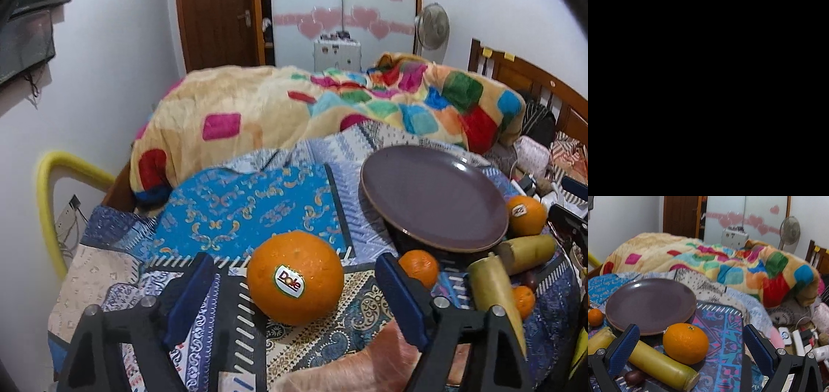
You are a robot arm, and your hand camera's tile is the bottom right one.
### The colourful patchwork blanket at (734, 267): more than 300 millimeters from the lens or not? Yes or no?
Yes

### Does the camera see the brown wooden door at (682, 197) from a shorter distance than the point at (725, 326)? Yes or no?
No

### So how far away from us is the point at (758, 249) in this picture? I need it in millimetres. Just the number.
738

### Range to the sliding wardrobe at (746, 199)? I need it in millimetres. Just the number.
1460

